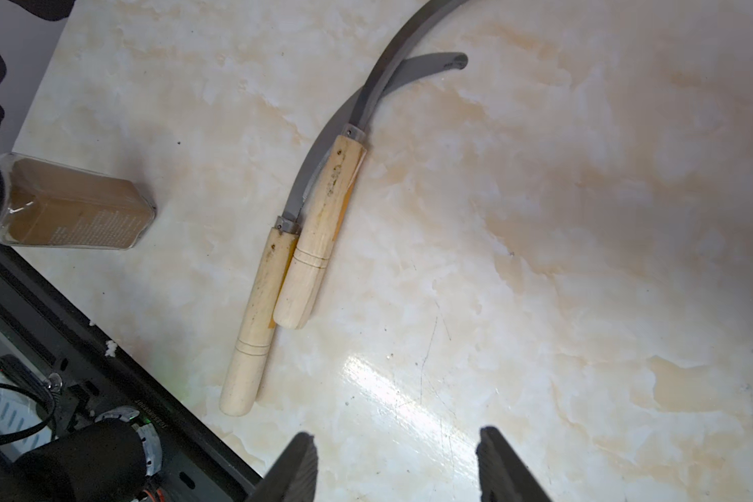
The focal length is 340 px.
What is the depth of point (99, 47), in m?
0.30
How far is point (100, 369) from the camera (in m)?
0.28
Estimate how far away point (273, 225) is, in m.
0.26
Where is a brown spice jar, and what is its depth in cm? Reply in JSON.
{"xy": [64, 208], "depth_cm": 21.1}
